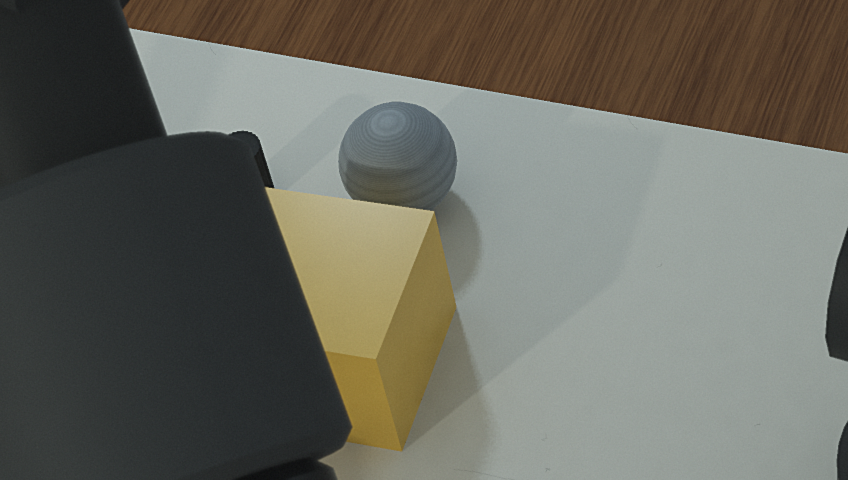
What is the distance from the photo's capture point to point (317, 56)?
5.934ft

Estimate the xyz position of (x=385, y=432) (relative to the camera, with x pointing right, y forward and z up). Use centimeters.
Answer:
(-1.3, 78.3, -6.4)

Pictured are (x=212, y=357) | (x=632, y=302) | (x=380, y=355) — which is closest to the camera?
(x=212, y=357)

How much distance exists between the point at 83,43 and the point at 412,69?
1309 mm

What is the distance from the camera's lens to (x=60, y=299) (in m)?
0.45

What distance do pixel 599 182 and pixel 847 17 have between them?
94.2 centimetres

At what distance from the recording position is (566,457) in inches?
30.61

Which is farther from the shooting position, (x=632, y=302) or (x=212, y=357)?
(x=632, y=302)

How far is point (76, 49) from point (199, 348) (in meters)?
0.07

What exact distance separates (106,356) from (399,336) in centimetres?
32.2

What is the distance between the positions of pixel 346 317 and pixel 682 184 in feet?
0.50

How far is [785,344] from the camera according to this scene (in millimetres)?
793

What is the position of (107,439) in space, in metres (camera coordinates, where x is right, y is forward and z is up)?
(-0.061, 0.450, -0.038)

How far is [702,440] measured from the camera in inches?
30.45

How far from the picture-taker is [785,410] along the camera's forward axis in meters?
0.78

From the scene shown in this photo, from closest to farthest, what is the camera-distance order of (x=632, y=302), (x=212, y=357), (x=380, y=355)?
(x=212, y=357), (x=380, y=355), (x=632, y=302)

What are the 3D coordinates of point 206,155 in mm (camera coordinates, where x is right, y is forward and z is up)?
(-44, 470, 17)

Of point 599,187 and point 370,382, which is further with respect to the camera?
point 599,187

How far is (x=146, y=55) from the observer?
931mm

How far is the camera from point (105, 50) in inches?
19.01

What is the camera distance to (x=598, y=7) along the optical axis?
179.5 cm

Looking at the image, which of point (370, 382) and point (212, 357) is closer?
point (212, 357)

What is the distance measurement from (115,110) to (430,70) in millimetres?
1307
